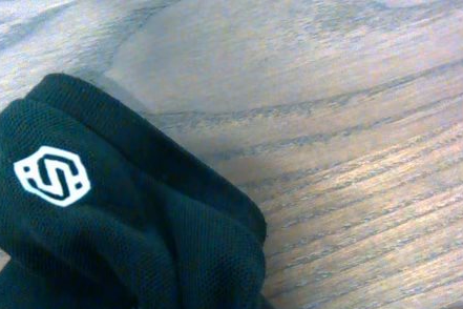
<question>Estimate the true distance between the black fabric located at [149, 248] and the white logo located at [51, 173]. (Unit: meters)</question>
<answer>Roughly 0.04 m.</answer>
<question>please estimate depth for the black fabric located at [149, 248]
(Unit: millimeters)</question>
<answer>Roughly 94 mm.</answer>
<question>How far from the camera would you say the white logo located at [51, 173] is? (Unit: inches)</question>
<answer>Roughly 4 in.</answer>
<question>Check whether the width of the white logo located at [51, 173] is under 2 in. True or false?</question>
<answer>True.</answer>
